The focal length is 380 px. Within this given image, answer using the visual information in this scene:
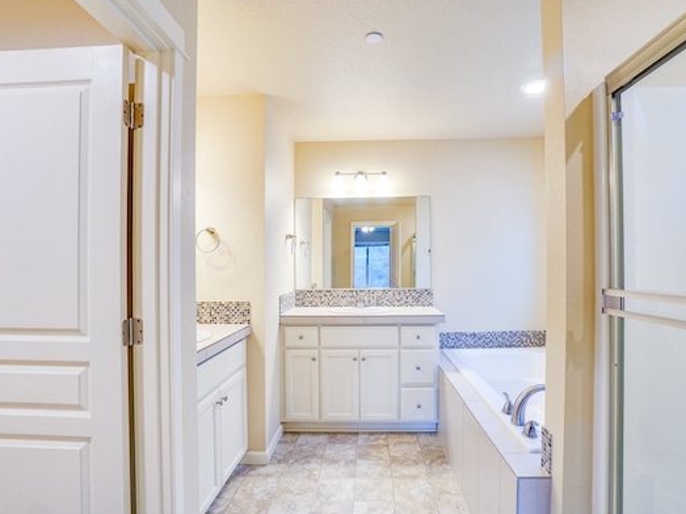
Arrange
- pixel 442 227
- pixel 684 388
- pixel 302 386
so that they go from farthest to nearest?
pixel 442 227 > pixel 302 386 > pixel 684 388

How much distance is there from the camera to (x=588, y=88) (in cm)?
118

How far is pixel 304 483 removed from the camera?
2.19 metres

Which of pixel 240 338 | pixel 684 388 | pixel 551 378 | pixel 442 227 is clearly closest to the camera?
pixel 684 388

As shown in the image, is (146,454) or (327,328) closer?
(146,454)

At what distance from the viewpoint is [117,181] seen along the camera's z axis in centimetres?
117

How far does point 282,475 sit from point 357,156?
8.34ft

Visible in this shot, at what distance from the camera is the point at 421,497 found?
2.06 metres

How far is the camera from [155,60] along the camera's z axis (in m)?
1.21

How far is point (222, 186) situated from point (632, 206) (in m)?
2.16

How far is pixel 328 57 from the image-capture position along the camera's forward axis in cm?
206

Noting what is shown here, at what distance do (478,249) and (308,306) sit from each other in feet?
5.12

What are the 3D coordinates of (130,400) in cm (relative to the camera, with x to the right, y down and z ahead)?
(-67, 45, 119)

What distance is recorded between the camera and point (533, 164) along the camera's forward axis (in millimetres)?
3350

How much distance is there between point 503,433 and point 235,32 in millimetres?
2188

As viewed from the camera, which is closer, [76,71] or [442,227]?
[76,71]

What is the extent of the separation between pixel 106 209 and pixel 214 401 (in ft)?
3.71

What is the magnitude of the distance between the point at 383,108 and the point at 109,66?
1.90 m

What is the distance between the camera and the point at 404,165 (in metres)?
3.43

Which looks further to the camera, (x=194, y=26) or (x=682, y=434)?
(x=194, y=26)

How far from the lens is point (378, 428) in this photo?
289 centimetres

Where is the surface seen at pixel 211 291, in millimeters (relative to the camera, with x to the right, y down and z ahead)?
(-858, 230, 2495)

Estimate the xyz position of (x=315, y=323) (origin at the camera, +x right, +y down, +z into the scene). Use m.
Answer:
(-0.21, 0.50, 2.86)
